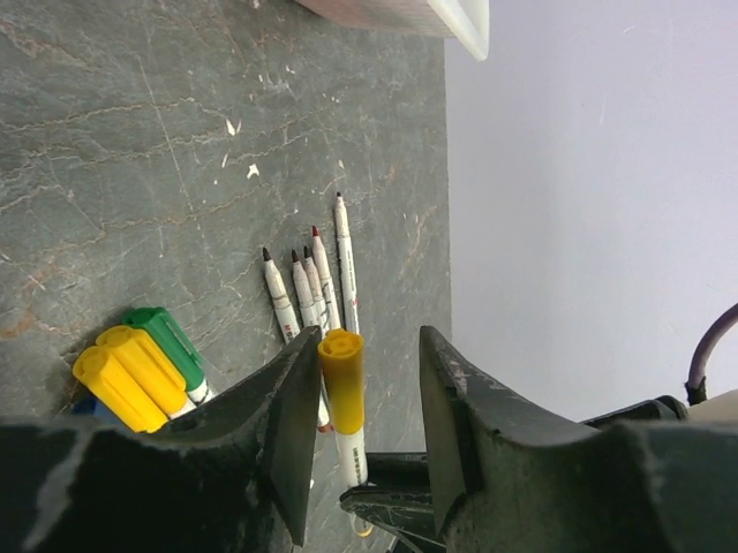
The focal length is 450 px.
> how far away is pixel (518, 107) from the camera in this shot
Approximately 67.1 centimeters.
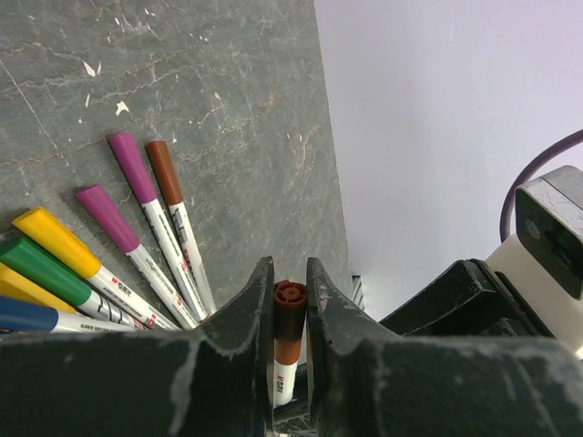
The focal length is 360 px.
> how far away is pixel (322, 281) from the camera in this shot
Approximately 11.1 centimeters.
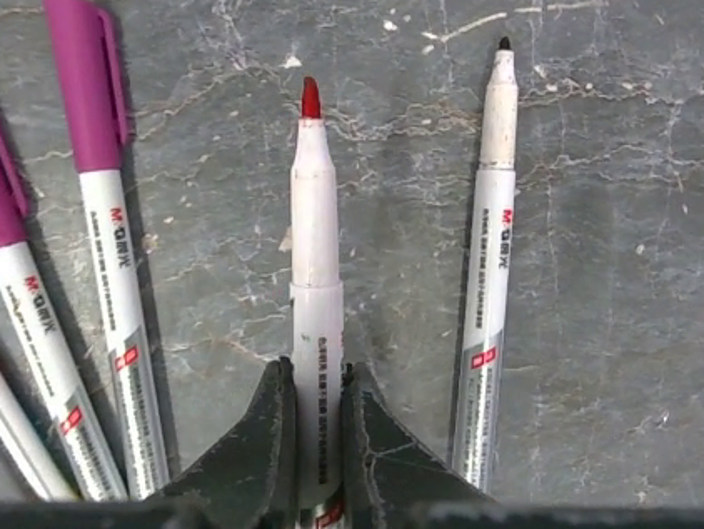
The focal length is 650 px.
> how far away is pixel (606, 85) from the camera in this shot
Approximately 17.4 centimeters.
